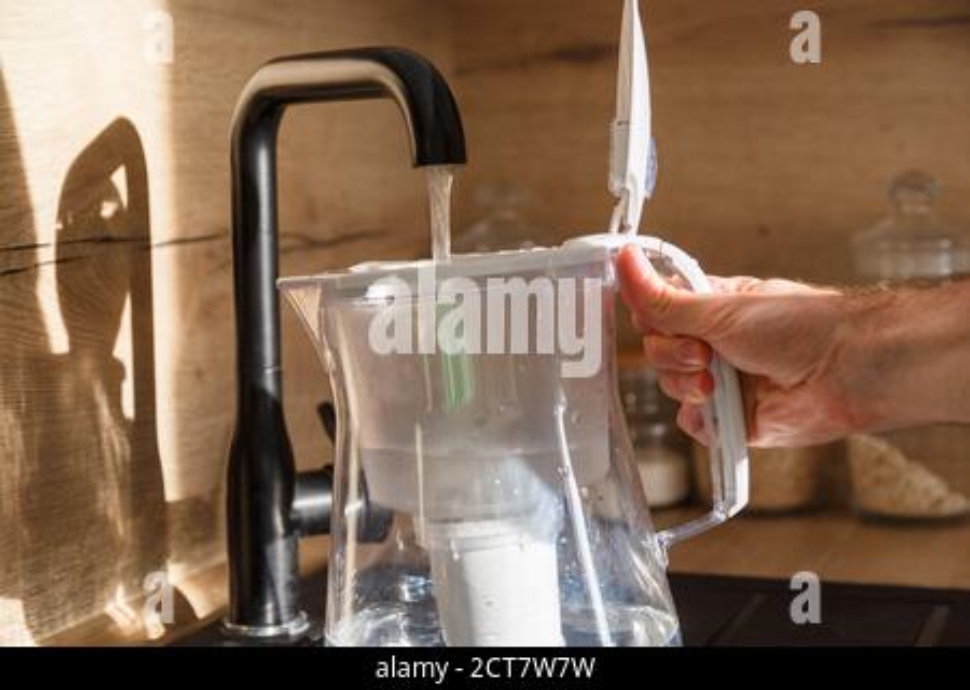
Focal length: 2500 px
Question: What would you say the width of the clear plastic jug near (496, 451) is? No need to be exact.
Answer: 0.2 metres

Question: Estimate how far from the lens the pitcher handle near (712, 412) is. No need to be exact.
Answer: 1.3 metres

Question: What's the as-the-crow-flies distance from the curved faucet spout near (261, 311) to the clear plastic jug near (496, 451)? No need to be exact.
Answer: 0.3 metres

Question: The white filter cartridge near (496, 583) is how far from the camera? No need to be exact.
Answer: 1.3 metres

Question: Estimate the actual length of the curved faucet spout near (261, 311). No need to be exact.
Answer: 0.4 metres

